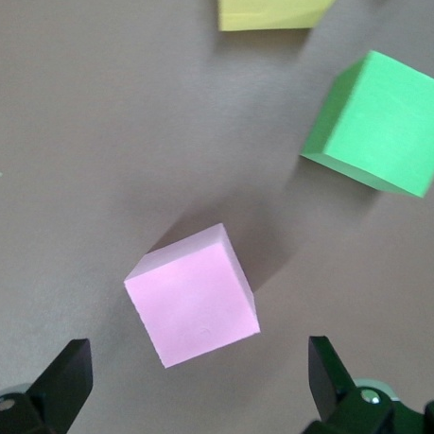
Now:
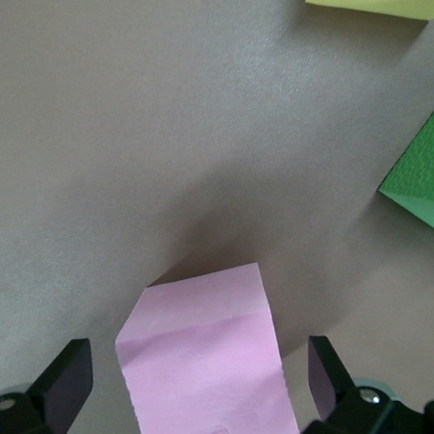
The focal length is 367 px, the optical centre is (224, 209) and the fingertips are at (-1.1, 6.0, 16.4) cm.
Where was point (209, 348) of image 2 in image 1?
[187, 275]
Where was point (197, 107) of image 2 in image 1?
[159, 118]
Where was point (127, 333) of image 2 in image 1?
[131, 276]
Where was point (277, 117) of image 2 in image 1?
[218, 116]
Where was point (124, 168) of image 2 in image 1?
[115, 171]
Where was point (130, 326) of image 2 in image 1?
[134, 273]
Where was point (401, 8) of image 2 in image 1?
[287, 24]
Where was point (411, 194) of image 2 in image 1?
[311, 152]
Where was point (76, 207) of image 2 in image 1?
[86, 204]
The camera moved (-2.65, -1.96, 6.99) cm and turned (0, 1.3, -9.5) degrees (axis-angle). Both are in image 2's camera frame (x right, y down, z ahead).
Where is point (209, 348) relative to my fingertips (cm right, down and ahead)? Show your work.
Same point in image 1: (187, 275)
Lens distortion: small
Without the rotation = (187, 275) rotated by (0, -1.3, 9.5) degrees = (168, 267)
Shift in y = 267 - 348 = -81 px
Pixels from centre = 267 - 209 = 58 px
Depth = (focal length * move down - pixels from centre * move ahead) / shift = (367 * (-1.96) - 58 * 6.99) / (-81) = (-719.32 - 405.42) / (-81) = -1124.74 / (-81) = 13.9 cm
Right of the camera = (x - centre x) * depth / focal length = (209 - 224) * 13.9 / 367 = -0.6 cm
Down from the camera = (y - centre y) * depth / focal length = (348 - 209) * 13.9 / 367 = 5.3 cm
From the fingertips = (right, down, depth) - fingertips = (-0.6, 5.3, 13.9) - (-1.1, 6.0, 16.4) = (0.5, -0.7, -2.5) cm
If I closed now, would that point be between the fingertips? maybe
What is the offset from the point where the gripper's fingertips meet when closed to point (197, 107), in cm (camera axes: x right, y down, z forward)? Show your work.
Same point in image 1: (159, 118)
Lens distortion: small
Without the rotation = (159, 118) rotated by (0, -1.3, 9.5) degrees = (166, 107)
Shift in x = 166 - 197 = -31 px
Pixels from centre = 166 - 224 = -58 px
Depth = (focal length * move right - pixels from centre * move ahead) / shift = (367 * (-2.65) - (-58) * 6.99) / (-31) = (-972.55 - (-405.42)) / (-31) = -567.13 / (-31) = 18.3 cm
Right of the camera = (x - centre x) * depth / focal length = (197 - 224) * 18.3 / 367 = -1.3 cm
Down from the camera = (y - centre y) * depth / focal length = (107 - 209) * 18.3 / 367 = -5.1 cm
From the fingertips = (right, down, depth) - fingertips = (-1.3, -5.1, 18.3) - (-1.1, 6.0, 16.4) = (-0.2, -11.1, 1.9) cm
If I closed now, would that point be between the fingertips? no
